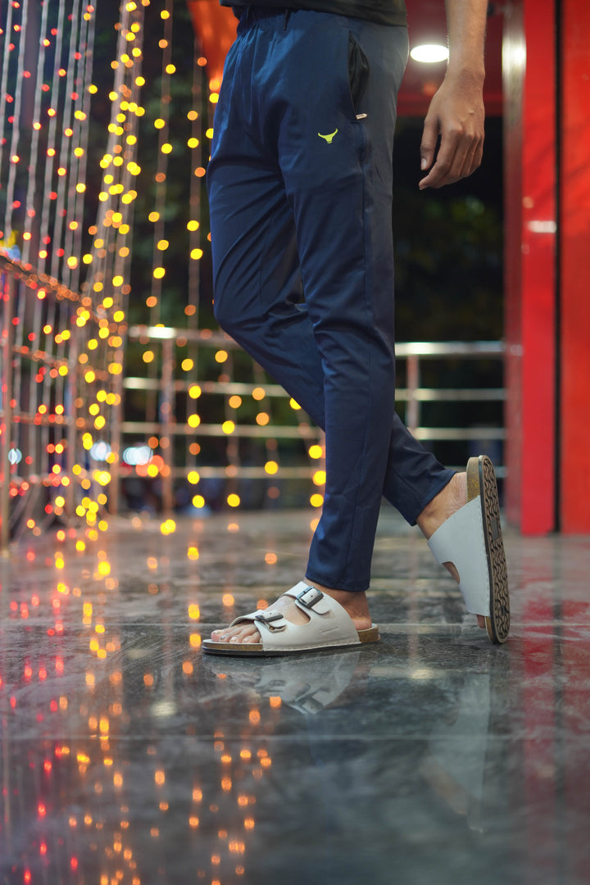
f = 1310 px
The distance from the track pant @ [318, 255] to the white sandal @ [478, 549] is 48 centimeters.
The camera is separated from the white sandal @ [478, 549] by 189 centimeters.
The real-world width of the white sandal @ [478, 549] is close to 10 centimeters.
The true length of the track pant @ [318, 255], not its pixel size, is 84 centimeters.
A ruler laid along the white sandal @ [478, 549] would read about 26 centimeters.
